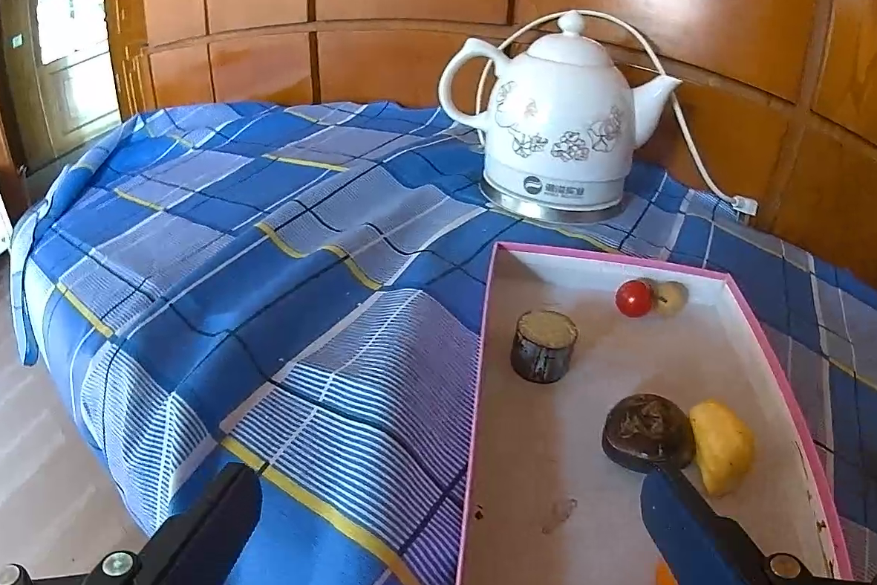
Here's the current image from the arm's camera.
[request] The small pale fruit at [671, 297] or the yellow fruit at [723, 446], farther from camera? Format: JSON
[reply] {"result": "small pale fruit"}
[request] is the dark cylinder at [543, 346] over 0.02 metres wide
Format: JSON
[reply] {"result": true}
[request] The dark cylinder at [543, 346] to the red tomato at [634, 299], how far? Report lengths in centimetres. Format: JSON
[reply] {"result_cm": 9.1}
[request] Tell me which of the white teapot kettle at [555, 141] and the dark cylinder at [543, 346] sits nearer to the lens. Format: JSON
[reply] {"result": "dark cylinder"}
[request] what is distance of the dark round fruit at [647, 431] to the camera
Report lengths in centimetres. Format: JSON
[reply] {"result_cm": 20.0}
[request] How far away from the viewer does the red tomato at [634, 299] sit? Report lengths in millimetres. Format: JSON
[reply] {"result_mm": 286}
